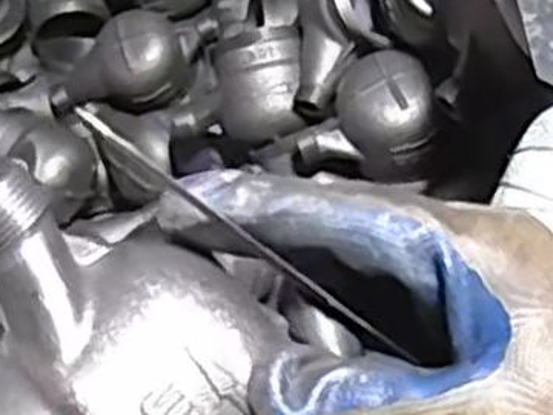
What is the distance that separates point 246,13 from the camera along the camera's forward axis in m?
0.91

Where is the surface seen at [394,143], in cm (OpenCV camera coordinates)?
(7.9, -4.2, 68.2)

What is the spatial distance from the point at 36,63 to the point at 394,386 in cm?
82.7

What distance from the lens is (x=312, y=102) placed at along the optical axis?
28.18 inches

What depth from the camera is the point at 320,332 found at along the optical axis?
27.9cm

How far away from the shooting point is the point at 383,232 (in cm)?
25.5

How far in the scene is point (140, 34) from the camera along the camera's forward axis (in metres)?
0.90

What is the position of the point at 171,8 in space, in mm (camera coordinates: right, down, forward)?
(-94, -178, 922)

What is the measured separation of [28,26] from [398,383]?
0.81 m

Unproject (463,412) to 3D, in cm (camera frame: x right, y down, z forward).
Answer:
(4.3, 4.7, 23.7)

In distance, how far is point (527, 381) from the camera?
235 millimetres

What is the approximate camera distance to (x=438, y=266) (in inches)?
9.89

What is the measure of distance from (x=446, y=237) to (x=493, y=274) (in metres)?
0.01

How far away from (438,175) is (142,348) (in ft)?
1.54

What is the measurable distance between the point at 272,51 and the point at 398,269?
0.51 metres

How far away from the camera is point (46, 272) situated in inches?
10.36

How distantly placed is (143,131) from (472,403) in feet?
2.21

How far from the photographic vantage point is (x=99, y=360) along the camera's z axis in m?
0.26
